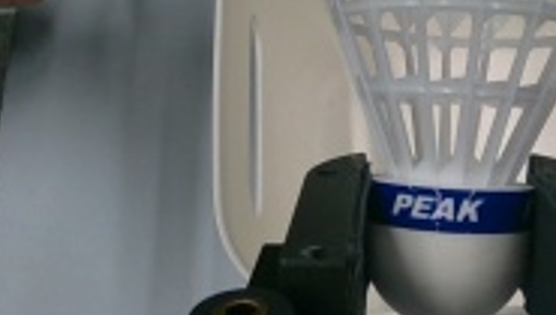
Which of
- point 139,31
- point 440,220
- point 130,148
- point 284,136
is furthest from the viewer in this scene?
point 139,31

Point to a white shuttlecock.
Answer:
[467,70]

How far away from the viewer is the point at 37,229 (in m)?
0.35

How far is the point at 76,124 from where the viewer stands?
0.38m

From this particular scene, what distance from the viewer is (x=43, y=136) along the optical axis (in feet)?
1.24

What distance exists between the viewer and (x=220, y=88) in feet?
0.66

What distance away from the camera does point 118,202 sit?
0.35 meters

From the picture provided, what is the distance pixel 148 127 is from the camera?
0.37 m

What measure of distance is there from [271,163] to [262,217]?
3.2 cm

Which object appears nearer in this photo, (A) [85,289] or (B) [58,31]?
(A) [85,289]

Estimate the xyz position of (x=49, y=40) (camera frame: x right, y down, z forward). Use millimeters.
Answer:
(-130, -68, 403)

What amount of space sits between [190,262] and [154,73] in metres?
0.11

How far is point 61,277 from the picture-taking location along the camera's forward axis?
34.1cm

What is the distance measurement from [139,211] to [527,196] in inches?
11.15

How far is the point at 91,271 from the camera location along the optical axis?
340 mm

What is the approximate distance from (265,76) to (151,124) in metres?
0.12

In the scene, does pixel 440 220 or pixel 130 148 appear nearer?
pixel 440 220

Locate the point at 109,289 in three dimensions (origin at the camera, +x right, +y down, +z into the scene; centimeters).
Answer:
(-8.0, 6.5, 33.5)
